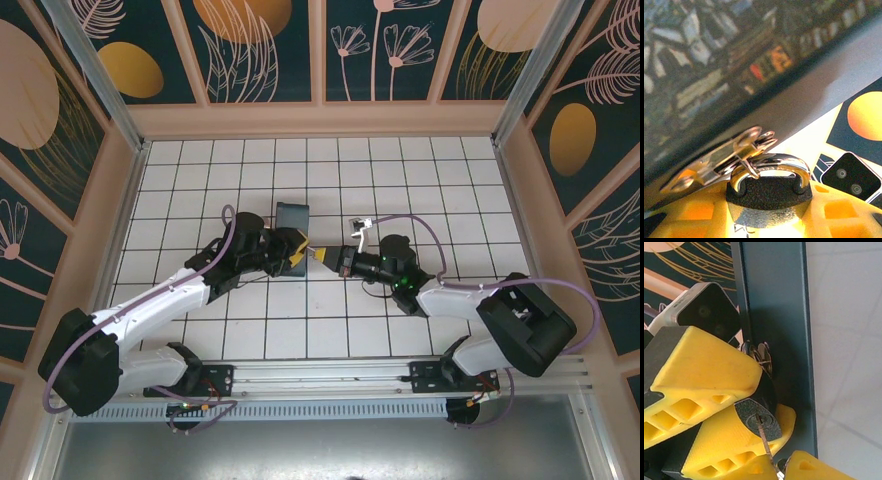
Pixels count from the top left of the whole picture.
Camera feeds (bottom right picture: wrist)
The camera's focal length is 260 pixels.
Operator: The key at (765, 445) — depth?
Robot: around 11.7 cm
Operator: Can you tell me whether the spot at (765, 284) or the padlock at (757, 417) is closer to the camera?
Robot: the padlock at (757, 417)
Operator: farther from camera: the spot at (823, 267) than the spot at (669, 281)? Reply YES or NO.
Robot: NO
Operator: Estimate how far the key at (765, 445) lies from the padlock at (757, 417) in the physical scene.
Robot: around 1.8 cm
